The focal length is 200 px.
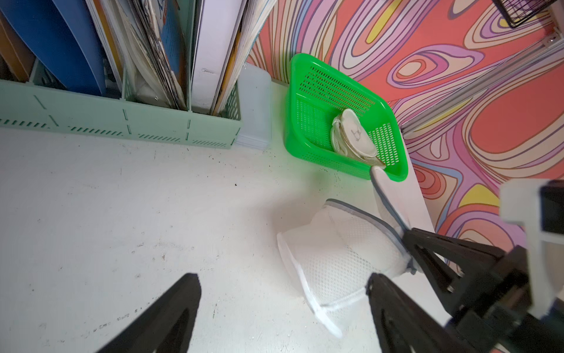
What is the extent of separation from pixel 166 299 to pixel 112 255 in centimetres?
26.8

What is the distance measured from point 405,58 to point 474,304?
0.604 meters

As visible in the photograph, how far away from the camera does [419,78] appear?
63.8cm

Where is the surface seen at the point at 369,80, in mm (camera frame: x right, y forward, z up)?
(277, 635, 281)

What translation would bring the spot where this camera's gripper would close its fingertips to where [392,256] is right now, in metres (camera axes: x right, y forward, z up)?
(0.136, 0.150, -0.046)

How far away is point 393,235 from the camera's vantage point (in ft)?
0.825

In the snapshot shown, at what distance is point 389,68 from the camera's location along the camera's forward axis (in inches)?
23.68

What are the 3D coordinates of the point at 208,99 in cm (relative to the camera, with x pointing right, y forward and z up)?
(-13.4, 35.4, 12.4)

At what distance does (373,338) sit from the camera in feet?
1.349

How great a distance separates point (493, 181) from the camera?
609mm

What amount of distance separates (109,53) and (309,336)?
508 millimetres

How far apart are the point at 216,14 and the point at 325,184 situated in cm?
38.1

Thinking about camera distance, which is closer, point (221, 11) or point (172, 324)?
point (172, 324)

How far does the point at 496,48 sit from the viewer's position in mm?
559

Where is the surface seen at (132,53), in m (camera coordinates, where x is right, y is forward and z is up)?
(-0.197, 0.256, 0.146)

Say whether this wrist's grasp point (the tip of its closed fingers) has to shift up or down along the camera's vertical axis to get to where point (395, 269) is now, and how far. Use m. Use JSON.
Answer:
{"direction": "down", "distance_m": 0.060}

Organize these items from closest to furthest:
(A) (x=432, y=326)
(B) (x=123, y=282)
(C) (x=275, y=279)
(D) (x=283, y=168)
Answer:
(A) (x=432, y=326) < (B) (x=123, y=282) < (C) (x=275, y=279) < (D) (x=283, y=168)

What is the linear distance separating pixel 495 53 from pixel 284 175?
0.709m

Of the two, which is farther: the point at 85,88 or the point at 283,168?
the point at 283,168

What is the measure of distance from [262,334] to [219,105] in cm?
36.3

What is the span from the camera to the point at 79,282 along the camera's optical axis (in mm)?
241

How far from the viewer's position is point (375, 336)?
0.414 meters

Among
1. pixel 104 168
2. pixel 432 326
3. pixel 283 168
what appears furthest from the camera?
pixel 283 168

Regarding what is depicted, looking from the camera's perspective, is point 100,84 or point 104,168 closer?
point 100,84

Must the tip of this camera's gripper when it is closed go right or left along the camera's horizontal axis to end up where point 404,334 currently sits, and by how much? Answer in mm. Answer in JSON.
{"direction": "right", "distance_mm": 43}

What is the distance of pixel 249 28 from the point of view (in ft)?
0.821

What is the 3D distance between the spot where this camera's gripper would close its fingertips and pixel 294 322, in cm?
31.7
